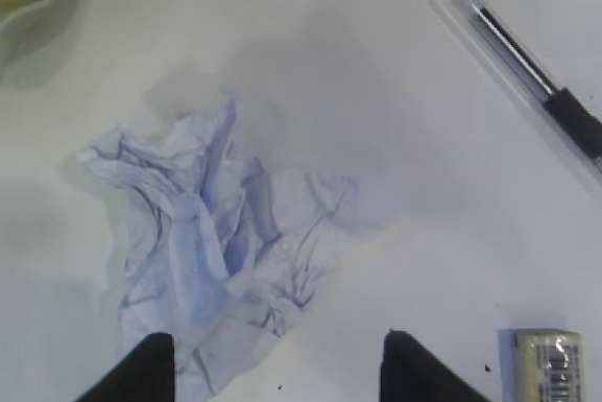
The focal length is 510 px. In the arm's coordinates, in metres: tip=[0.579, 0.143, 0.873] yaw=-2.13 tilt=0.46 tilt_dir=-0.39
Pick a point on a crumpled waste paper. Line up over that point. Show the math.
Crumpled waste paper: at (216, 261)
Where the gripper would land: (293, 327)
Error right in the picture: about -0.021 m
Error up in the picture: about 0.026 m
Picture right, in the arm's axes = (cos(yaw), sin(yaw)) = (cos(-2.13), sin(-2.13)) = (-0.531, -0.848)
Picture up, in the arm's axes = (-sin(yaw), cos(yaw)) = (0.848, -0.531)
Move = error right * picture right + error up * picture up = -0.021 * (-0.531, -0.848) + 0.026 * (0.848, -0.531) = (0.033, 0.004) m
Target = tip + move = (0.579, 0.143) + (0.033, 0.004) = (0.612, 0.147) m
Distance to move = sqrt(0.033^2 + 0.004^2) = 0.033 m
Already lined up (within 0.02 m)? 0.033 >= 0.02, so no
